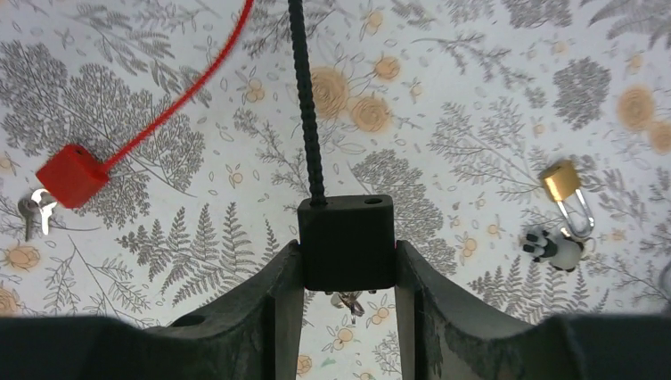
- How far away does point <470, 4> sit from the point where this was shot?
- 314 mm
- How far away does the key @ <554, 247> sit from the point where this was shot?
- 326 mm
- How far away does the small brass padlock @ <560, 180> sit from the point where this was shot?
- 324 mm
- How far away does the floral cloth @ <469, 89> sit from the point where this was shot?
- 319 mm
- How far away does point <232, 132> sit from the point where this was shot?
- 296 mm
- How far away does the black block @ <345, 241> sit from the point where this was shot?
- 129 mm
